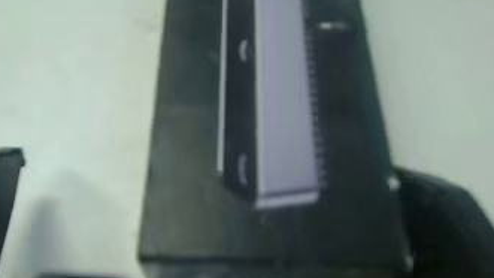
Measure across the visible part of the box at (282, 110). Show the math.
Real size ≈ 5.1 cm
Edge pixels: (155, 109), (379, 112)
Size in pixels = √((379 − 155)² + (112 − 109)²) = 224 px
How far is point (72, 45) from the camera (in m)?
0.147
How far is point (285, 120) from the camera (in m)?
0.100
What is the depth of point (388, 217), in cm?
8.6
